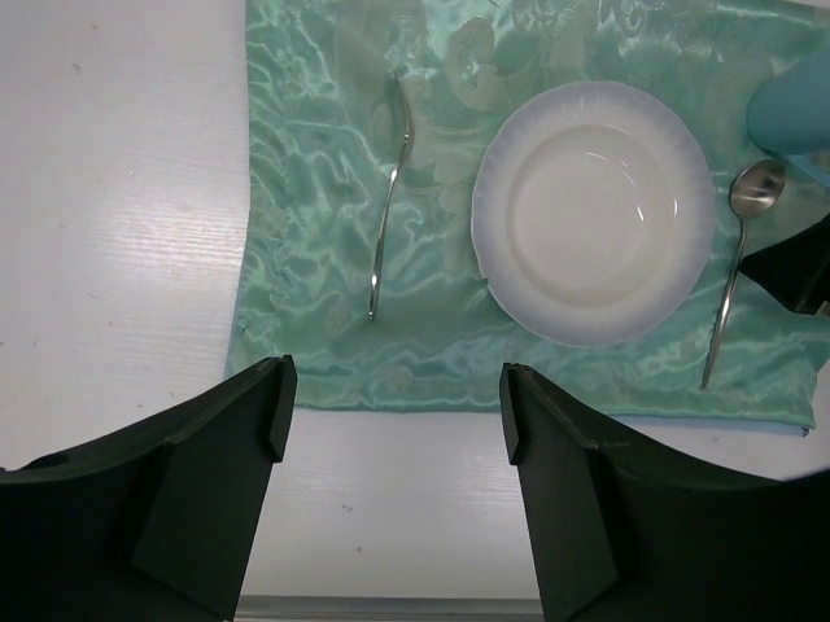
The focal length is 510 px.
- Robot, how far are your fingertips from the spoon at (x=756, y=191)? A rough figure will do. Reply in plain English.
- Roughly 44 cm.
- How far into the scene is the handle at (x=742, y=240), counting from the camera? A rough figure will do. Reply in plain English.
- 46 cm from the camera.
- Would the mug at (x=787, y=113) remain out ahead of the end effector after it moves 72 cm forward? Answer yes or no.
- No.
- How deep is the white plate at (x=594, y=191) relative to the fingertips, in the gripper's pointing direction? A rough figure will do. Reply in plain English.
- About 27 cm.
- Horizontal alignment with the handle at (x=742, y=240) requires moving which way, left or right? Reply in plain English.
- My answer: right.
